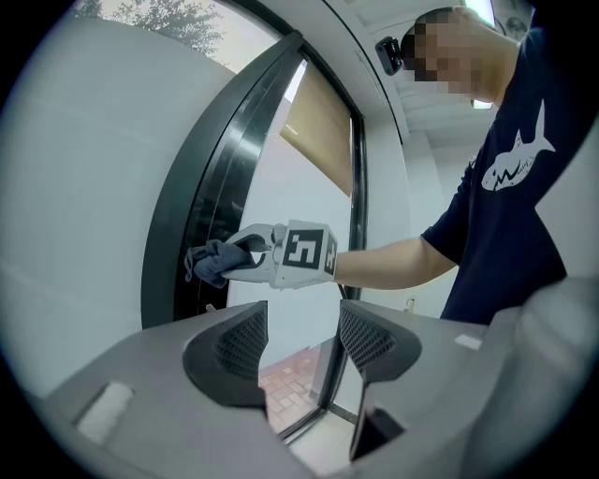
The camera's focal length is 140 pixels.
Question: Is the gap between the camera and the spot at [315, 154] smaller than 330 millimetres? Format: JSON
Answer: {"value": false}

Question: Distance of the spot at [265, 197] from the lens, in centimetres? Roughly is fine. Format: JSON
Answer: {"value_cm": 41}

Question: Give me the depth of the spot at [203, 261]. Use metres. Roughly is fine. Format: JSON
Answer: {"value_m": 0.20}

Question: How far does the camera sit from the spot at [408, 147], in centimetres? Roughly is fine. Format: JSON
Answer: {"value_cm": 127}

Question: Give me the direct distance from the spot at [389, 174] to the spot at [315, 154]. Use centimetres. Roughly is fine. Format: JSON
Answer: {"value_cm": 67}

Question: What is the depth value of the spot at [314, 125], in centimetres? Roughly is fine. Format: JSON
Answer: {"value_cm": 57}

